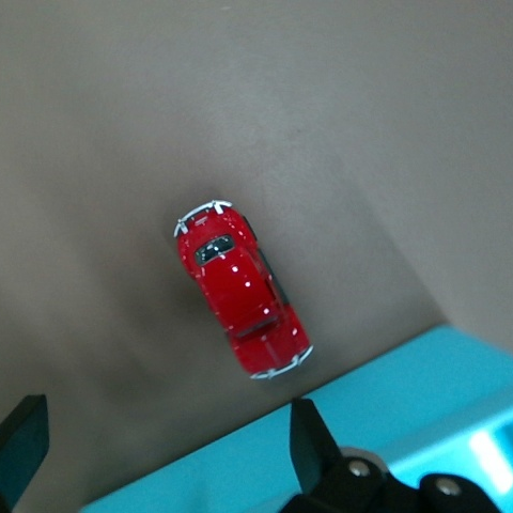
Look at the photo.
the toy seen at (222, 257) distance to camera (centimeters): 23.4
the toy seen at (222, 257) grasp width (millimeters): 42
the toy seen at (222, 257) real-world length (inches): 4.5
